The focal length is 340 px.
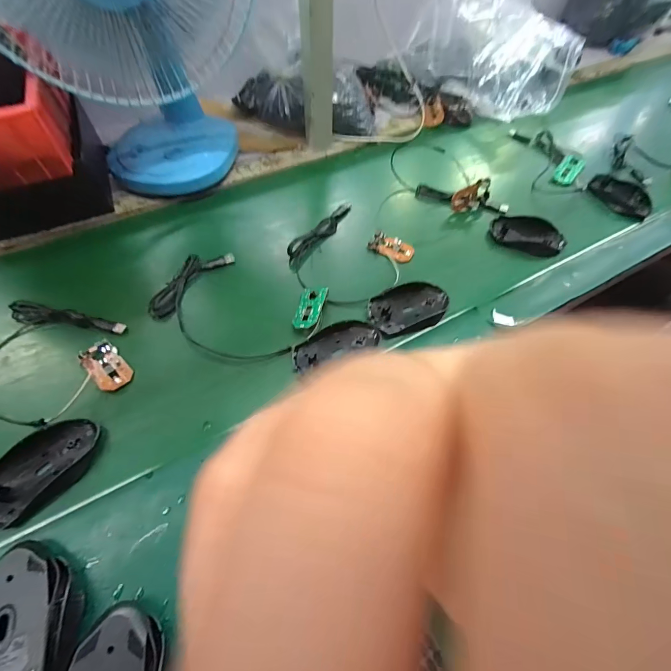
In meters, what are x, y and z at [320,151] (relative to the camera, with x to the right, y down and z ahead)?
(-0.027, -0.345, 0.636)

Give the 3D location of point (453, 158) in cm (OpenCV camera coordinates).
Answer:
(24.9, -37.5, 71.7)

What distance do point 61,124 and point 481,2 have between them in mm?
928

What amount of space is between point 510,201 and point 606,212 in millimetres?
164

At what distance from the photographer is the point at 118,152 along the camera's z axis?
0.559 meters

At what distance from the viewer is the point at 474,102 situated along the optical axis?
0.748m

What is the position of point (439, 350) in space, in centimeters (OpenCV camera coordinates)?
(12.7, 1.9, 41.8)

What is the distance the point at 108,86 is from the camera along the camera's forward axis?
17.86 inches

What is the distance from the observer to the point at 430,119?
704 millimetres

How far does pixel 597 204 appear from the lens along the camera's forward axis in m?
0.609

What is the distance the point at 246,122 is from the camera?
67.4cm

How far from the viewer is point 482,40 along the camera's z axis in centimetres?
80.5

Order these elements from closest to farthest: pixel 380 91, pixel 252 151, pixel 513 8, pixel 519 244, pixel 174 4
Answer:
1. pixel 174 4
2. pixel 519 244
3. pixel 252 151
4. pixel 380 91
5. pixel 513 8

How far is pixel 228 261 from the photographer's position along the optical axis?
1.633 ft

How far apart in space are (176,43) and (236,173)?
0.188 metres

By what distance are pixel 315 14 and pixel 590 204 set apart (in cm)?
55.0

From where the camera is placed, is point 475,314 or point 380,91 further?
point 380,91

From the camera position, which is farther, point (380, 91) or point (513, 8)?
point (513, 8)

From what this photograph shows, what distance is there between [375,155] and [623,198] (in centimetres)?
46.7

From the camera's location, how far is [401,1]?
75.3 centimetres

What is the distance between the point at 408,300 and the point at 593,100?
1.336 meters

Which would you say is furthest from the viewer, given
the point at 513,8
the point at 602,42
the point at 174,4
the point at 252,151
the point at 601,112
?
the point at 601,112
